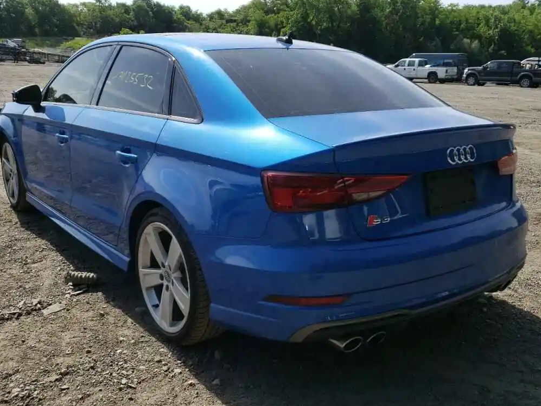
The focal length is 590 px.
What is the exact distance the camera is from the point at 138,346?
319 centimetres

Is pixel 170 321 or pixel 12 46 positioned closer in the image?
pixel 170 321

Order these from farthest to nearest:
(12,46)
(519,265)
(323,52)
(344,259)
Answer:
1. (12,46)
2. (323,52)
3. (519,265)
4. (344,259)

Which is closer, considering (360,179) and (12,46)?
(360,179)

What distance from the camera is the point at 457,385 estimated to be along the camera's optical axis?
279 centimetres

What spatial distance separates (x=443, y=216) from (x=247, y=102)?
42.0 inches

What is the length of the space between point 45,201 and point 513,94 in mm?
26024

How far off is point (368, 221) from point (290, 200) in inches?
13.5

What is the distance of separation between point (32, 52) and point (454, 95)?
4946cm

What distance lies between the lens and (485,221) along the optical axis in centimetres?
284

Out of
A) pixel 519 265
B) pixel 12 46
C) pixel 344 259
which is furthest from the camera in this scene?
pixel 12 46

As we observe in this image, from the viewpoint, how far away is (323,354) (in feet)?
10.2

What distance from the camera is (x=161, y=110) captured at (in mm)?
3279

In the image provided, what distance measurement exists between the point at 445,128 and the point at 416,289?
2.49 ft

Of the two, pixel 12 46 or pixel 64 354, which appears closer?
pixel 64 354

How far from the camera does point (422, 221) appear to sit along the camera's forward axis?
2585mm

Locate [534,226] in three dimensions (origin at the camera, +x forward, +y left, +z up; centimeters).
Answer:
(526, -236, -21)

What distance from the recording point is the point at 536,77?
1352 inches

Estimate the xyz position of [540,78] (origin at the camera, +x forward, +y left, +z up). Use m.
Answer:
(34.27, -15.75, 7.28)

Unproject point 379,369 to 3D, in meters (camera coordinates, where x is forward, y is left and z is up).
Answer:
(2.94, -0.55, -0.83)

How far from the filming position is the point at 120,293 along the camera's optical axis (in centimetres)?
388

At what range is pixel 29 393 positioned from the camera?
2.76 meters

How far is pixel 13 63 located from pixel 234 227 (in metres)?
62.0
